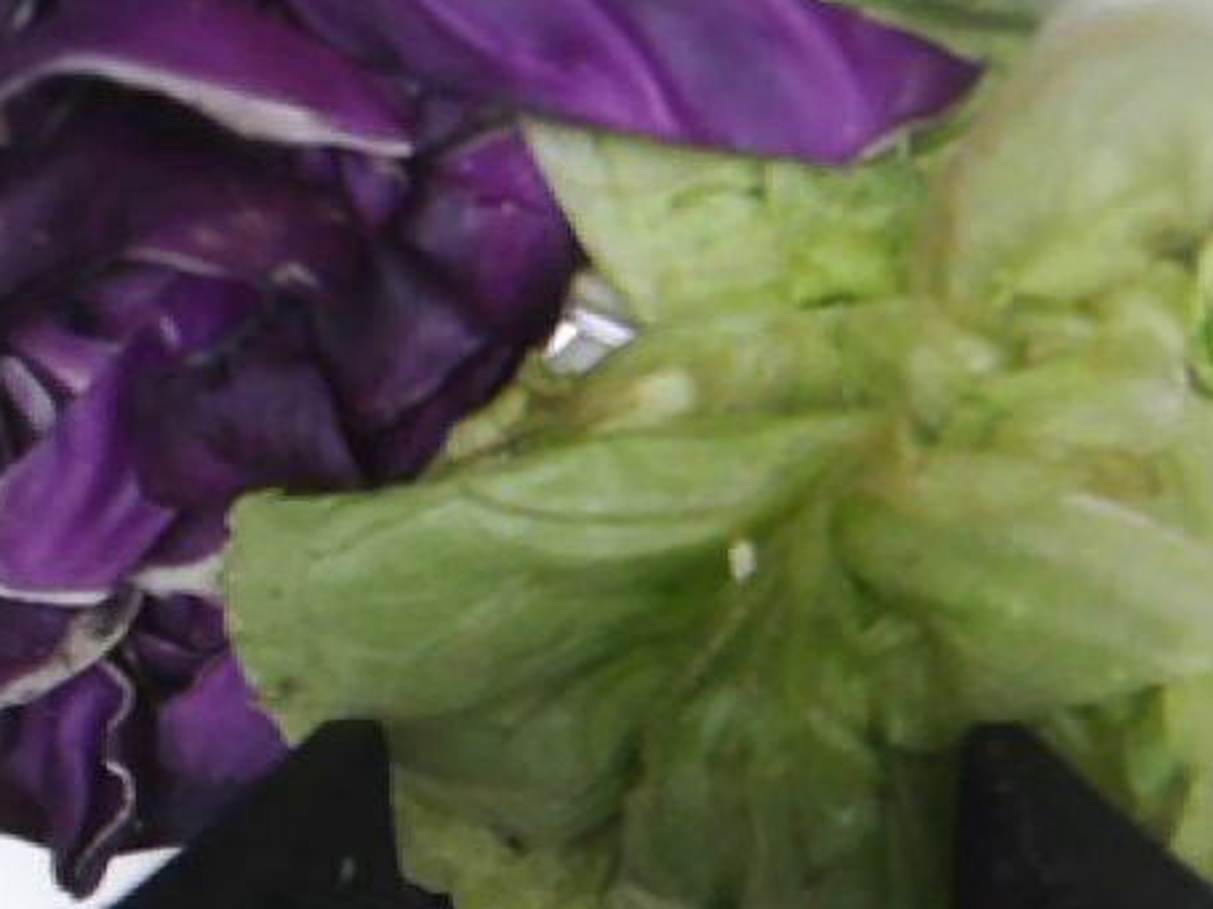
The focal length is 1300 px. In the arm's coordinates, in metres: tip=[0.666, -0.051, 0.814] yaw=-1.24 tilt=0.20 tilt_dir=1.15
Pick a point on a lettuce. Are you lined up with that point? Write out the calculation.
Lettuce: pixel (886, 561)
Spot straight below the gripper: (677, 826)
Offset right in the picture ≈ 0.018 m
Offset up in the picture ≈ 0.025 m
Picture right, in the arm's axes = (cos(yaw), sin(yaw)) = (cos(-1.24), sin(-1.24)) = (0.325, -0.946)
Picture up, in the arm's axes = (-sin(yaw), cos(yaw)) = (0.946, 0.325)
Move = offset right · picture right + offset up · picture up = 0.018 · (0.325, -0.946) + 0.025 · (0.946, 0.325) = (0.030, -0.009) m
New position = tip + move = (0.666, -0.051) + (0.030, -0.009) = (0.696, -0.060) m
Length of the move = √(0.030² + (-0.009)²) = 0.031 m
Lined up (within 0.02 m)? 0.031 ≥ 0.02, so no
